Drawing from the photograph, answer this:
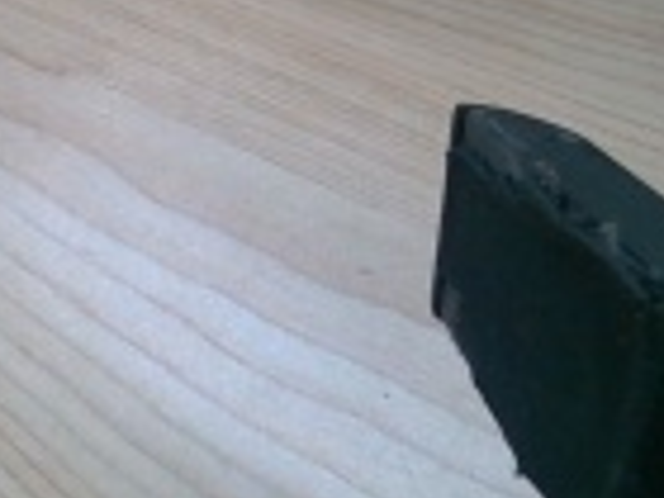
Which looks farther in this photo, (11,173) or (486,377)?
(11,173)

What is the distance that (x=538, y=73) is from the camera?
0.22m

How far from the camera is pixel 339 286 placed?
0.20 m

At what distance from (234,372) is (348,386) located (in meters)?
0.02

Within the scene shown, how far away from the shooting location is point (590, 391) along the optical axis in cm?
8.5

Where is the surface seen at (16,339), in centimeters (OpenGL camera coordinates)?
(-6.4, -1.9, -20.6)

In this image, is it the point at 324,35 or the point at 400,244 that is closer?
the point at 400,244

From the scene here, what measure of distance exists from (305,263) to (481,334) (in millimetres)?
108

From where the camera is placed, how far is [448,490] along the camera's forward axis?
0.19 metres

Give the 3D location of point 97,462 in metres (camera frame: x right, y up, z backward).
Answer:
(-0.044, -0.040, -0.193)

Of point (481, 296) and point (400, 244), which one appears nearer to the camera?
point (481, 296)

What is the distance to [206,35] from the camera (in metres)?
0.24

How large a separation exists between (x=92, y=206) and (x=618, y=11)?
0.386 ft

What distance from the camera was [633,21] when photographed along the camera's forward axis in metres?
0.23

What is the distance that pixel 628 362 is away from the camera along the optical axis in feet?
0.26

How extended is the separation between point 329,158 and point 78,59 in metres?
0.07

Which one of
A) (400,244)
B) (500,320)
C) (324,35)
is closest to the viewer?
(500,320)

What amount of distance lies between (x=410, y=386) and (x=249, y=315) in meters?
0.03

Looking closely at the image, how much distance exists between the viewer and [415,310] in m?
0.20

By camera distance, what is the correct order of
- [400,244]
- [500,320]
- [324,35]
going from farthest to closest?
1. [324,35]
2. [400,244]
3. [500,320]

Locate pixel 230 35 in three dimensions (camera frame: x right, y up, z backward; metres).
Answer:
(-0.023, 0.049, -0.236)

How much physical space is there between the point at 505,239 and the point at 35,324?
0.14 meters

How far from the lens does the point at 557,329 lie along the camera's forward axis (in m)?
0.09
